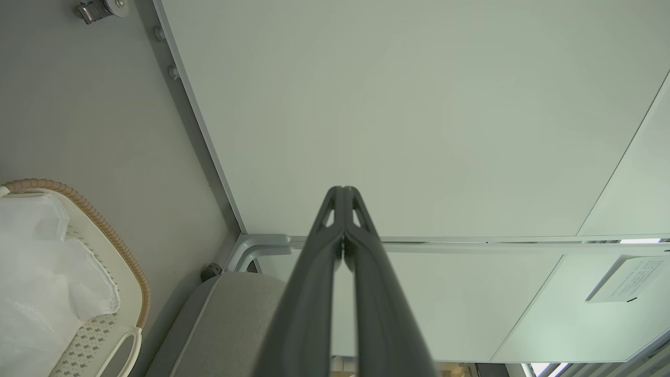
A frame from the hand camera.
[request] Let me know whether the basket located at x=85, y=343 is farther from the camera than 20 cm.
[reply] Yes.
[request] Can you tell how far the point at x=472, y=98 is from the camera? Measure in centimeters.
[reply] It's 57.5 cm away.
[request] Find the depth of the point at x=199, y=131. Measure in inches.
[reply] It's roughly 30.7 in from the lens.
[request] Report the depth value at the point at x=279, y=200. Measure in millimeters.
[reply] 810 mm or so.
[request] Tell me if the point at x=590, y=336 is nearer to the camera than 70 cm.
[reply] No.
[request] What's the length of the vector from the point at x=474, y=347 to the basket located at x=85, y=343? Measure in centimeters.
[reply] About 143.1 cm apart.
